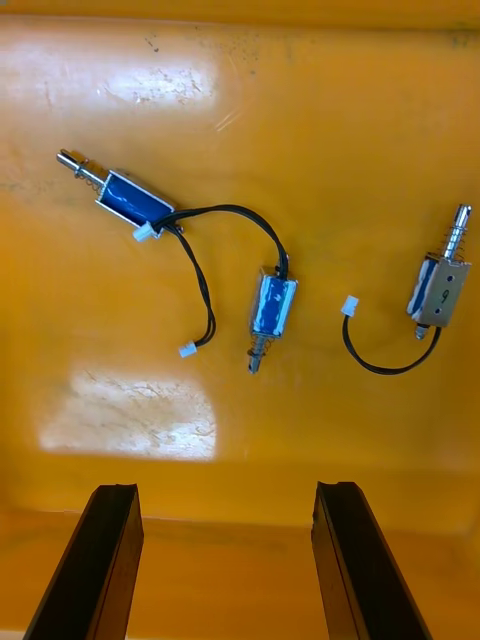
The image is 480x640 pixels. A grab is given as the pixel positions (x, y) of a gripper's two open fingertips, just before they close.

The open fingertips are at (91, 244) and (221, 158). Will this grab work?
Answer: Yes

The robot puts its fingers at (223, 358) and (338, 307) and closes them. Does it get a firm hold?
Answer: No

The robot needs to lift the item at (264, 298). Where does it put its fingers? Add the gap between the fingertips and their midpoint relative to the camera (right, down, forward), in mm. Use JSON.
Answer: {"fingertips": [[169, 270], [294, 207]], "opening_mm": 63, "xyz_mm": [0, -31, 175]}

